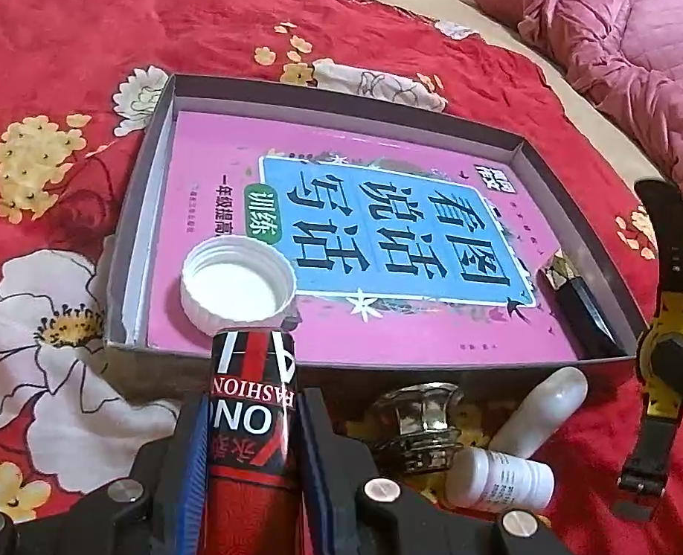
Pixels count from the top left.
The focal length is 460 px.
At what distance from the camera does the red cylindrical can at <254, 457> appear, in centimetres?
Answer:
10.1 cm
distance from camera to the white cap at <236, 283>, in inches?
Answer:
8.3 in
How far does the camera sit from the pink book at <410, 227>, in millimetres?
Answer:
283 mm
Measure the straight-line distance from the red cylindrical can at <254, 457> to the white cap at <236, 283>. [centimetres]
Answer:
11.9 cm
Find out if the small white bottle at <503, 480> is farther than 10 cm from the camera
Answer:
Yes
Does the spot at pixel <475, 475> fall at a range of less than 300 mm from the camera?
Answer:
Yes
